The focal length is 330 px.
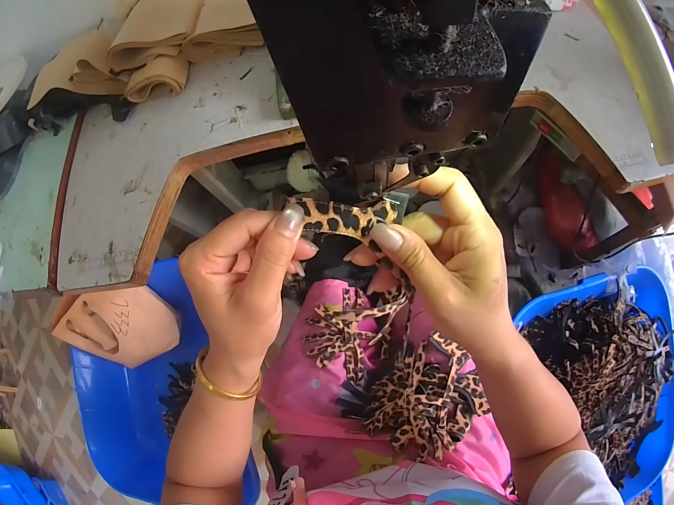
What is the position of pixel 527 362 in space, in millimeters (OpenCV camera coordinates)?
(141, 84, 208)

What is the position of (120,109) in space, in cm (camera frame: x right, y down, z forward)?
(-34.7, -22.1, 41.2)

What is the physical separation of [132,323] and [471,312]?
0.739 m

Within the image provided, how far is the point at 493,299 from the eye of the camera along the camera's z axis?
17.9 cm

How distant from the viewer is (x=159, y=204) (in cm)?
38.1

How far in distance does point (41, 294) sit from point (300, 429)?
1.515 feet

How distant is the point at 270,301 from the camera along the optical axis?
18.2 cm

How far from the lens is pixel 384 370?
18.96 inches

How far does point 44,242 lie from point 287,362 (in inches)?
17.64

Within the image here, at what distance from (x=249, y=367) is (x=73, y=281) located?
0.362 meters

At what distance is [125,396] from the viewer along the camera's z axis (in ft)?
2.359

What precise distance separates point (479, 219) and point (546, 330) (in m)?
0.588

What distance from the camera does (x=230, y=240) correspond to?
0.184 metres

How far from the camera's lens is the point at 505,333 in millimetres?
191

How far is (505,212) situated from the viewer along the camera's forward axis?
37.27 inches

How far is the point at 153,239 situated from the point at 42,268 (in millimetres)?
236

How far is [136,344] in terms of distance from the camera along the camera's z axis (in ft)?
2.227

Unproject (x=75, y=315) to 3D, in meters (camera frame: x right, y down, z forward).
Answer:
(-0.585, 0.160, 0.570)
